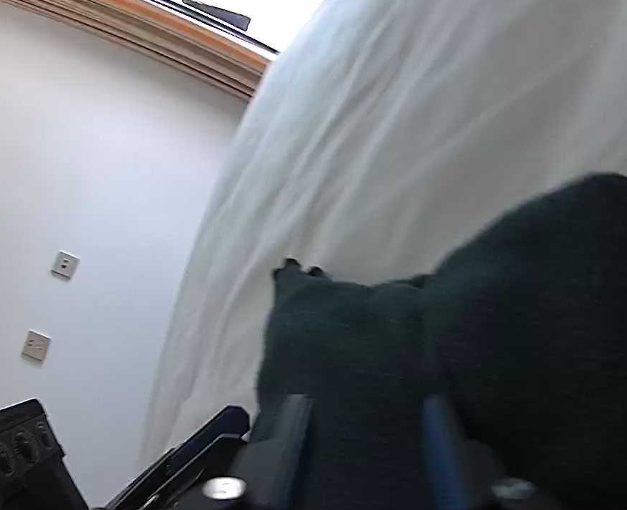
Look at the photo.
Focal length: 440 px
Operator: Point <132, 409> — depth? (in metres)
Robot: 1.26
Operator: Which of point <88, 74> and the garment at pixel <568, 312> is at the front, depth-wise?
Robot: garment at pixel <568, 312>
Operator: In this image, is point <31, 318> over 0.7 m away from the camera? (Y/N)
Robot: Y
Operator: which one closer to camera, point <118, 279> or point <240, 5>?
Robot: point <118, 279>
